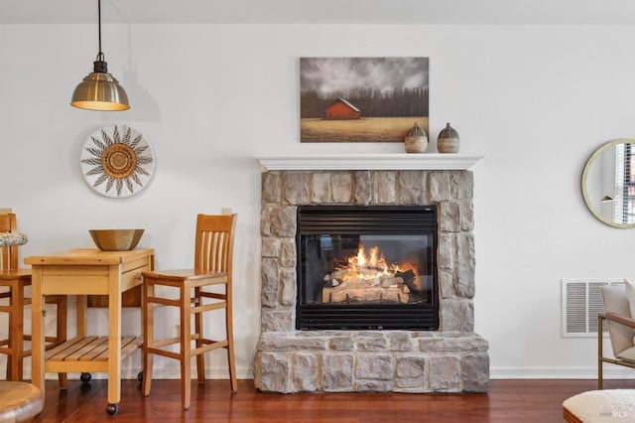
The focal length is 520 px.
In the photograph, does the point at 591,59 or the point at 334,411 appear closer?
the point at 334,411

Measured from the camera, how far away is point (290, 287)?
3.55 meters

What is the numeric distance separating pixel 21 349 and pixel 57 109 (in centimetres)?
160

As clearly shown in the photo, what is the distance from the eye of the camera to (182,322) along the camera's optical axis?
9.85ft

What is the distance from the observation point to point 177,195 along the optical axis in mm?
3625

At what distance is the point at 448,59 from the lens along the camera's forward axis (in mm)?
3625

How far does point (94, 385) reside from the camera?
11.2 ft

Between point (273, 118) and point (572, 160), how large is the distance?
2.10 metres

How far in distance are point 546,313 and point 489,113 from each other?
1.44 metres

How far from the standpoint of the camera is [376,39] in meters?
3.63

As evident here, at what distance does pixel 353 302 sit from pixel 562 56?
2241mm

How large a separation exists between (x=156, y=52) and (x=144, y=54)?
0.08m

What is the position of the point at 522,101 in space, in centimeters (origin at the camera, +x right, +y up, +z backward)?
(142, 76, -363)

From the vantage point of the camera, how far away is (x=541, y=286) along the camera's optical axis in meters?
3.63

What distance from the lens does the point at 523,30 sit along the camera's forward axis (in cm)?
362

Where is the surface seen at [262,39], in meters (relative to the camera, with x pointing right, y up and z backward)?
(-0.38, 1.19, -3.62)

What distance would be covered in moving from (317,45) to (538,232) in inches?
79.4

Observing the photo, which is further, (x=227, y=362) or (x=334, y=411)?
(x=227, y=362)

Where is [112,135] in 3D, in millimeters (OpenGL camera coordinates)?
(-1410, 522, -3592)

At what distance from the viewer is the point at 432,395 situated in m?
3.20

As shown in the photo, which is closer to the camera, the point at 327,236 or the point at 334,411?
the point at 334,411
